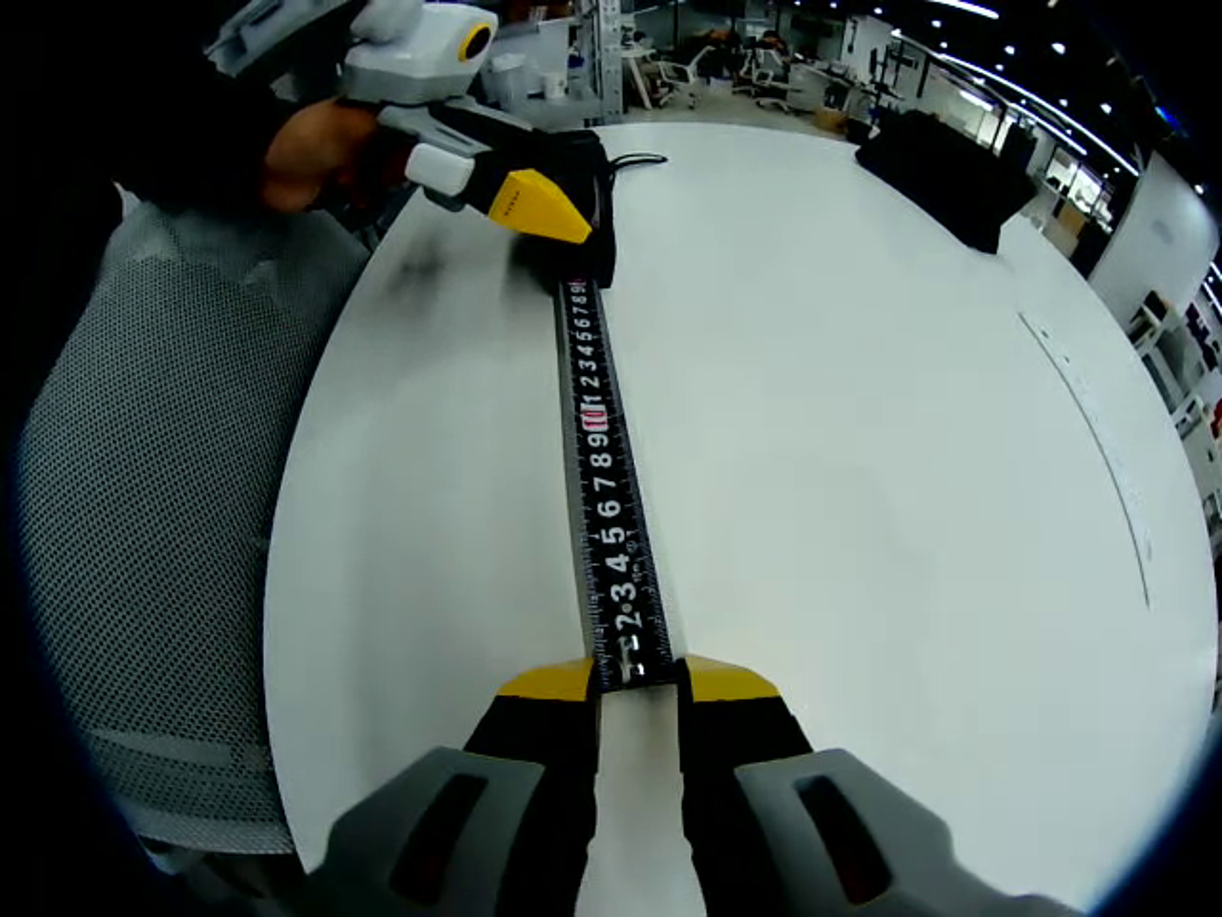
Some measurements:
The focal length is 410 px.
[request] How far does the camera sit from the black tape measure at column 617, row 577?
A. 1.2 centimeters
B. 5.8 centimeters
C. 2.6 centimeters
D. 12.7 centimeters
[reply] D
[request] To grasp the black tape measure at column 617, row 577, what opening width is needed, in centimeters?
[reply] 2.4 centimeters
